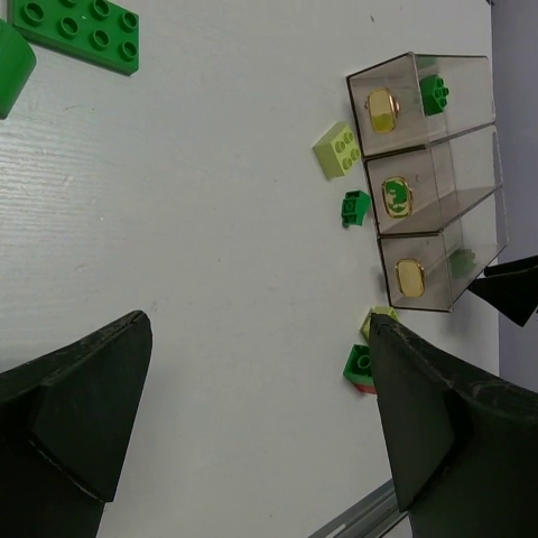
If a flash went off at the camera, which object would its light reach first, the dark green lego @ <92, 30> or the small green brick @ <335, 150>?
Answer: The dark green lego.
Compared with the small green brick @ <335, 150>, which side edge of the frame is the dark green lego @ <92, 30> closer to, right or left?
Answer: Left.
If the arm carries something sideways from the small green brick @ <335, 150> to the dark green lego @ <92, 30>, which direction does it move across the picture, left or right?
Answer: Left.
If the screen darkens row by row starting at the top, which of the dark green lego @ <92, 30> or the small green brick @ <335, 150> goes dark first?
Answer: The dark green lego.
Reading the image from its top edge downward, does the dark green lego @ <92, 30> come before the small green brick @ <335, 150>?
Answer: Yes.
